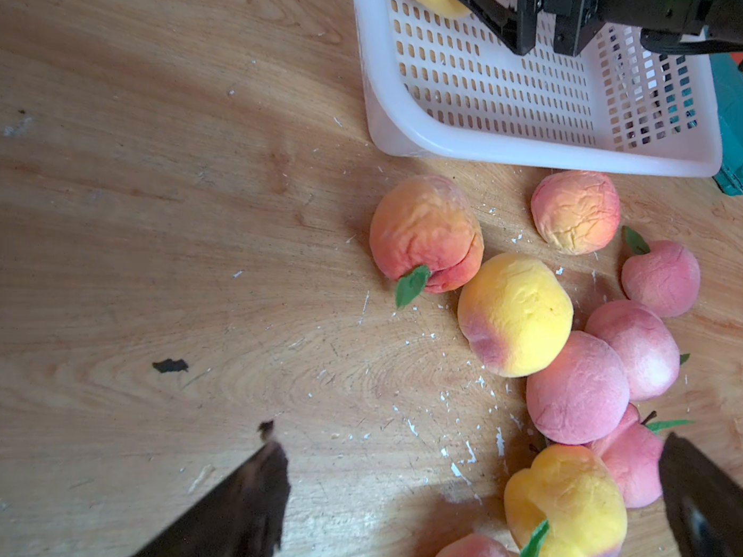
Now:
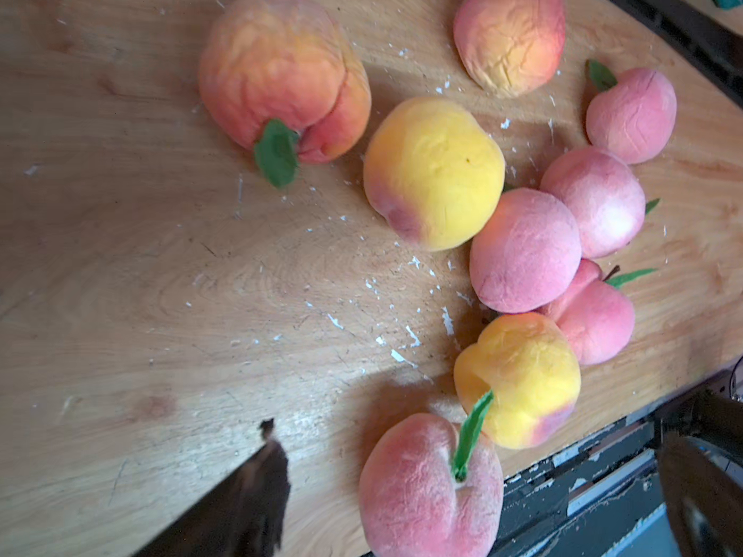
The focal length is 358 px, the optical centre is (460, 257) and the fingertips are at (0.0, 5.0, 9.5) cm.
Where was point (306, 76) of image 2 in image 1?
[454, 240]
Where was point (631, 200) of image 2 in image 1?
[669, 354]
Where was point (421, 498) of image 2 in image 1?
out of view
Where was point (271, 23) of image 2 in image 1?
[439, 203]
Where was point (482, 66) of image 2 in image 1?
[553, 230]
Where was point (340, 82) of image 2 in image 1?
[470, 242]
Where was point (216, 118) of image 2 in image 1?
[376, 255]
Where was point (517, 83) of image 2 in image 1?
[580, 247]
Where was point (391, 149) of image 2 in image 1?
[494, 292]
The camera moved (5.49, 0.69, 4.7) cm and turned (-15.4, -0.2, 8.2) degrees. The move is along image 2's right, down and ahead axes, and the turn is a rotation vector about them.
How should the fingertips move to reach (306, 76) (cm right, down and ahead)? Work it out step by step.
In image 1: (454, 240)
Lens distortion: small
Without the rotation = (454, 240) rotated by (15.4, 0.2, -8.2) degrees = (445, 141)
Parallax in x = 445 - 306 = 139 px
Pixels from centre = 445 - 460 = -15 px
Depth = (focal length * move right - pixels from centre * move ahead) / parallax = (358 * 5.49 - (-15) * 4.7) / 139 = (1965.42 - (-70.5)) / 139 = 2035.92 / 139 = 14.6 cm
Right of the camera ~ -6.3 cm
Down from the camera ~ -6.9 cm
From the fingertips = (right, down, depth) - fingertips = (-6.3, -6.9, 14.6) - (0.0, 5.0, 9.5) = (-6.3, -11.9, 5.1) cm
If I closed now, would that point be between the fingertips? no
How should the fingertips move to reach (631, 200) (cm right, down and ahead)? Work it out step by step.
In image 1: (669, 354)
Lens distortion: small
Without the rotation = (669, 354) rotated by (15.4, 0.2, -8.2) degrees = (670, 226)
Parallax in x = 670 - 631 = 39 px
Pixels from centre = 670 - 460 = 210 px
Depth = (focal length * move right - pixels from centre * move ahead) / parallax = (358 * 5.49 - 210 * 4.7) / 39 = (1965.42 - 987) / 39 = 978.42 / 39 = 25.1 cm
Right of the camera ~ 12.0 cm
Down from the camera ~ -3.7 cm
From the fingertips = (right, down, depth) - fingertips = (12.0, -3.7, 25.1) - (0.0, 5.0, 9.5) = (12.0, -8.7, 15.6) cm
If I closed now, would that point be between the fingertips? no
